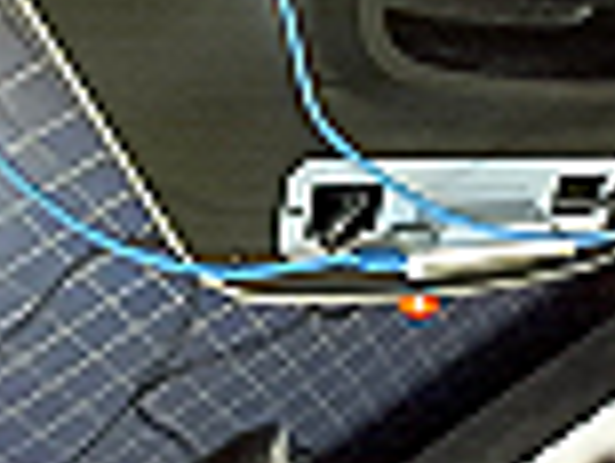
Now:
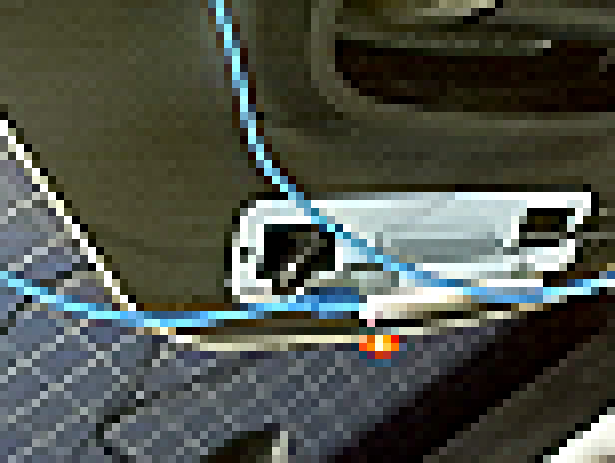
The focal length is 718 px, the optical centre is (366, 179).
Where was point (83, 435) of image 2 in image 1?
[121, 402]
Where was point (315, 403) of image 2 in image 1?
[340, 377]
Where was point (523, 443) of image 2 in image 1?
[543, 419]
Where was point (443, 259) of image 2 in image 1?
[480, 223]
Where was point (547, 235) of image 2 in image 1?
[579, 203]
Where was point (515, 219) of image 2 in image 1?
[547, 187]
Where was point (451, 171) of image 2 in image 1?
[489, 138]
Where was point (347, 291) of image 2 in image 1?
[388, 251]
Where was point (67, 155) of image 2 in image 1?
[134, 115]
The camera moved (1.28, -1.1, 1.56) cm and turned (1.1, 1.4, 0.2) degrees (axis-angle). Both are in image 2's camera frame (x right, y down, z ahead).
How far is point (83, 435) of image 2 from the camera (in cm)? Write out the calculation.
In image 1: (121, 402)
Lens distortion: small
With the camera's turn undone = (121, 402) rotated by (-1.1, -1.4, -0.2) degrees = (100, 420)
Shift in x = 100 - 83 = 17 px
Pixels from centre = 100 - 366 = -266 px
Depth = (focal length * move right - pixels from centre * move ahead) / shift = (718 * 1.28 - (-266) * 1.56) / 17 = (919.04 - (-414.96)) / 17 = 1334 / 17 = 78.5 cm
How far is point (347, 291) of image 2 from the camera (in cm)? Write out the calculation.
In image 1: (388, 251)
Lens distortion: small
With the camera's turn undone = (388, 251) rotated by (-1.1, -1.4, -0.2) degrees = (371, 265)
Shift in y = 265 - 291 = -26 px
Pixels from centre = 265 - 179 = 86 px
Depth = (focal length * move down - pixels from centre * move ahead) / shift = (718 * (-1.1) - 86 * 1.56) / (-26) = (-789.8 - 134.16) / (-26) = -923.96 / (-26) = 35.5 cm
